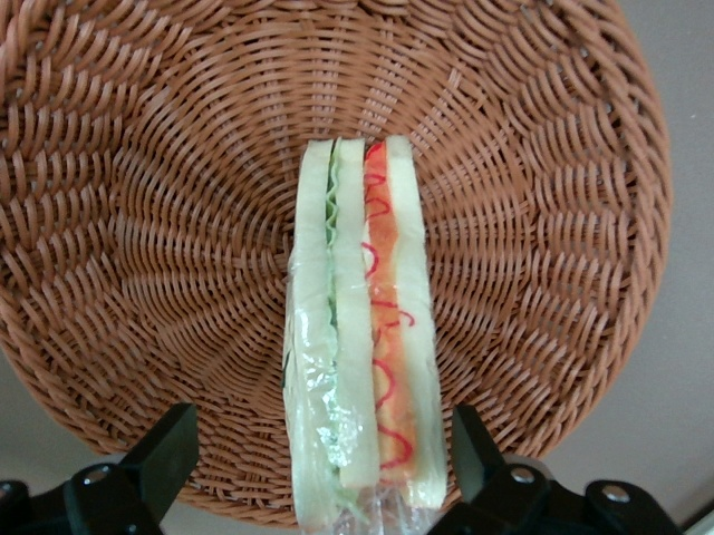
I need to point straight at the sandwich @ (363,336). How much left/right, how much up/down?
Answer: Correction is 13 mm right and 34 mm up.
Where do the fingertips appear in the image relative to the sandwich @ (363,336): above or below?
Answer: In the image, the fingertips are below the sandwich @ (363,336).
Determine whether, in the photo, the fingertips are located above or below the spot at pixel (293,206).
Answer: In the photo, the fingertips are below the spot at pixel (293,206).
